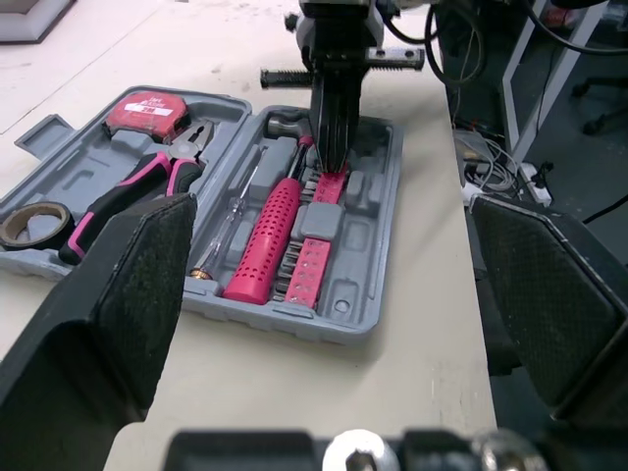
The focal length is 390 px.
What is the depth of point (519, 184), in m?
1.44
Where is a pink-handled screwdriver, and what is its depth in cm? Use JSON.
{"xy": [251, 280], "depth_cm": 21.8}
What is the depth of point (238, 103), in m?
0.33
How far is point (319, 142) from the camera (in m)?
0.28
